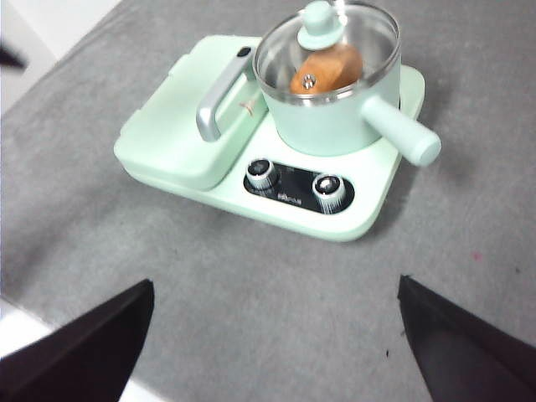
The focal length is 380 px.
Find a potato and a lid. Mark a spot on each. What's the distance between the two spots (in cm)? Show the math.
Potato: pixel (329, 69), depth ≈ 39.3 cm
Lid: pixel (327, 45), depth ≈ 38.0 cm
Gap across the image ≈ 1.9 cm
Depth gap = 39.3 − 38.0 = 1.3 cm
Straight-line distance = √(gap across the image² + depth gap²) = √(1.9² + 1.3²) = 2.3 cm
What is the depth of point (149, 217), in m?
0.533
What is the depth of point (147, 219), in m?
0.530
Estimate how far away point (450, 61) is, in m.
0.545
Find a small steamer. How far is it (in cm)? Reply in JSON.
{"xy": [336, 116], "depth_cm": 38.0}
